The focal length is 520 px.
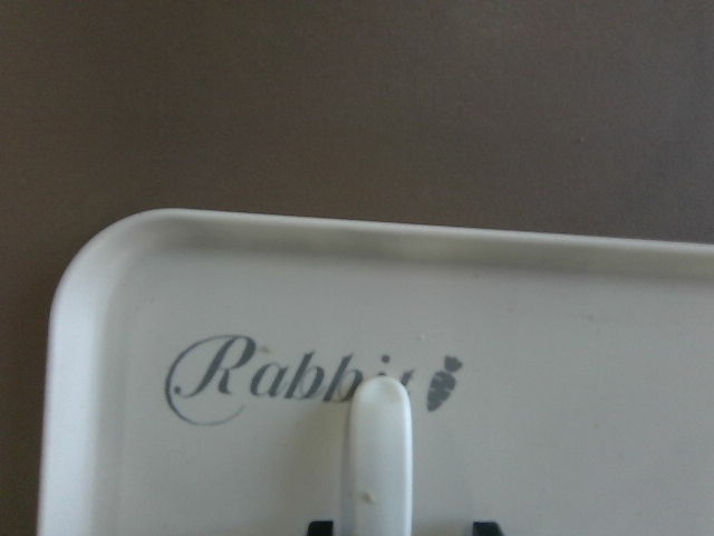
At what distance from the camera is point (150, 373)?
15.5 centimetres

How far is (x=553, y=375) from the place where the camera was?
15.1 cm

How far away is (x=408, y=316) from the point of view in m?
0.153

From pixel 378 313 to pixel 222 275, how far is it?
4.8 cm

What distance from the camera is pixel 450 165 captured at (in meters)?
0.154

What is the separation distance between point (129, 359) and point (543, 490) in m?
0.129

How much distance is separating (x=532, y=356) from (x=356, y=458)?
0.193 ft

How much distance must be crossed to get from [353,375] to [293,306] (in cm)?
2.7

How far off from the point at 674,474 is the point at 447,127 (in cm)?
12.1

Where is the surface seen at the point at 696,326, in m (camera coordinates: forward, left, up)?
(0.150, -0.099, -0.018)

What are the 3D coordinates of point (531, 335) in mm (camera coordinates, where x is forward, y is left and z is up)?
(152, -51, -20)

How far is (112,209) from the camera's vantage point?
0.516ft

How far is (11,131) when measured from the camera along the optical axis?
15.8 centimetres

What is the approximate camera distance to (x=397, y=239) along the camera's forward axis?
149 millimetres

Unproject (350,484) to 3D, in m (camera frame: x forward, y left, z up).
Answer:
(0.141, 0.002, -0.059)

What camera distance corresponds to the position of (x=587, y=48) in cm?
15.3

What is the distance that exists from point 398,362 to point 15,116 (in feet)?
0.457

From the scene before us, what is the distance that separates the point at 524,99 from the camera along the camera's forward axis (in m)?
0.153
